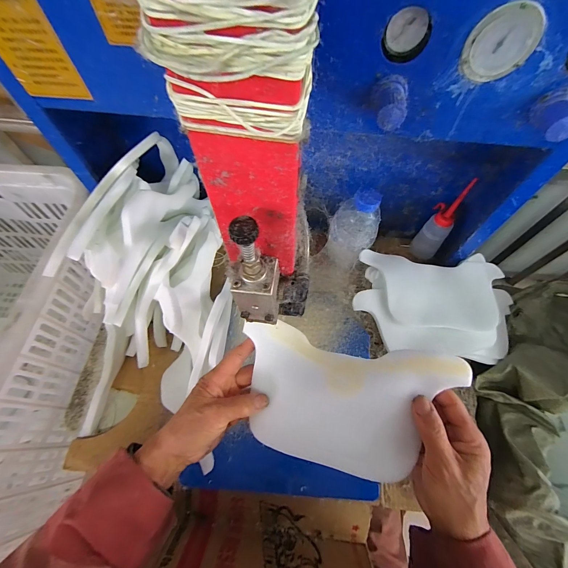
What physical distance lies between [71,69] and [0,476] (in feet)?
1.840

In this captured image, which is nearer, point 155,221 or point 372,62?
point 372,62

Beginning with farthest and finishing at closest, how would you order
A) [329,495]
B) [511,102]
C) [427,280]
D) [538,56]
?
1. [427,280]
2. [329,495]
3. [511,102]
4. [538,56]

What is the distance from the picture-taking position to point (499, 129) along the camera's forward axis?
319mm

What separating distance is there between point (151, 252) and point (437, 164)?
49.0cm

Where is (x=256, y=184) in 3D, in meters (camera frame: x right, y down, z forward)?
(-0.017, -0.060, 0.174)

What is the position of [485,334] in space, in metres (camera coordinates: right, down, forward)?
(0.326, 0.081, 0.470)

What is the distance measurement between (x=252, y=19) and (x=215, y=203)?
106 mm

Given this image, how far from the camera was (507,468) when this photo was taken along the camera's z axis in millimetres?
462

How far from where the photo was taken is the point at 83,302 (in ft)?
1.854

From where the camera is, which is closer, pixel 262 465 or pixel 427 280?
pixel 262 465

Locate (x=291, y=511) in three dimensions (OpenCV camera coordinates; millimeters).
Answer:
(12, 359, 458)

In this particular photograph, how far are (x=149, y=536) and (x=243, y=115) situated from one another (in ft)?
1.215

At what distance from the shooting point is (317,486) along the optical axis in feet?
1.431

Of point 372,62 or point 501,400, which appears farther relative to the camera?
point 501,400

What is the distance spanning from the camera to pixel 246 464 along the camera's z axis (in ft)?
1.478

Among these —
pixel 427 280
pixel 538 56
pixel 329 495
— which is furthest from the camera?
pixel 427 280

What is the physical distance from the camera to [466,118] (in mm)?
314

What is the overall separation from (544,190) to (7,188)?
3.488ft

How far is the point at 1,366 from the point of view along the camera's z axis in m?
0.388

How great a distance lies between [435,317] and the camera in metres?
0.475

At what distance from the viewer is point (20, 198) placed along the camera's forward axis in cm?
59.2

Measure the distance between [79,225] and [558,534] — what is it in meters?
0.825
